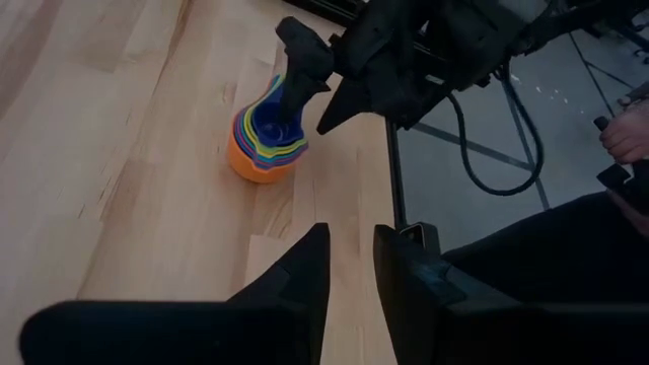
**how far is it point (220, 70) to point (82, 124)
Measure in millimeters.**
181 millimeters

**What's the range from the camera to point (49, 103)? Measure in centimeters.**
33.5 centimeters

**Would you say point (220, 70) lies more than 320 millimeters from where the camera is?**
yes

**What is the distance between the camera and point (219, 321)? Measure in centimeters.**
3.5 centimeters

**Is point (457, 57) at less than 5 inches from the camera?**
no

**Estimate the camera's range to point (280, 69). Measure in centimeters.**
49.8 centimeters

